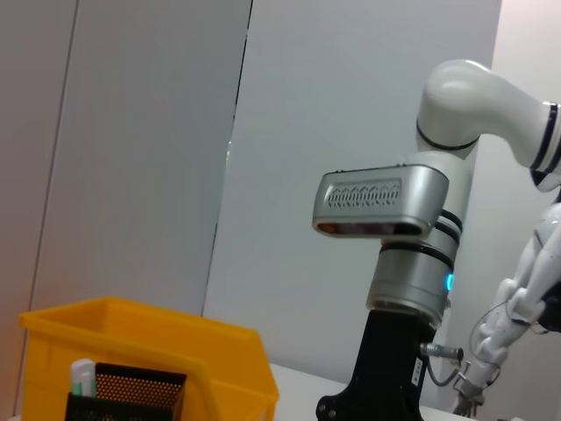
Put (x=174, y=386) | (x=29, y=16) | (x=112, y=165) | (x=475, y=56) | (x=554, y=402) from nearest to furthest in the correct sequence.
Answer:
(x=174, y=386) < (x=29, y=16) < (x=112, y=165) < (x=475, y=56) < (x=554, y=402)

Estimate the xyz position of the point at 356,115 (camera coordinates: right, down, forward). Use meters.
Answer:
(0.133, -0.159, 0.870)

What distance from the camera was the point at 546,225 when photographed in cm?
190.6

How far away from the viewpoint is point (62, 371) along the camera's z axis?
0.475 meters

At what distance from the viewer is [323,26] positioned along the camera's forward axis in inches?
35.11

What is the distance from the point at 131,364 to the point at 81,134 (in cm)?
25.8

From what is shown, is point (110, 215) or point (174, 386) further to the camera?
point (110, 215)

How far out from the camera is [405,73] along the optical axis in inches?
33.51

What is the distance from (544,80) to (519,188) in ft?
1.598

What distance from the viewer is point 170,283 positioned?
2.660 feet

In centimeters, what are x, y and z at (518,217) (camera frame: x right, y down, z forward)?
(108.4, 2.2, 239.6)

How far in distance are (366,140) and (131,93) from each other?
388mm

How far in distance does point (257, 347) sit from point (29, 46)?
0.362 m

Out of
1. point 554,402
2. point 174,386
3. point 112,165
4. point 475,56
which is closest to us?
point 174,386

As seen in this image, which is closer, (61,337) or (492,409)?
(61,337)

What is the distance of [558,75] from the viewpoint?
7.765ft

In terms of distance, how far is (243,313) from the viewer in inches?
35.77

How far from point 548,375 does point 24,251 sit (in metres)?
2.428

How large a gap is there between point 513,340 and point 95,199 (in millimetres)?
1655

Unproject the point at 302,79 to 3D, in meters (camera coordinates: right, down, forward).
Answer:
(0.048, -0.224, 0.898)

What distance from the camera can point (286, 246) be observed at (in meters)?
0.893

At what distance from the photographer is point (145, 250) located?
73.1 centimetres
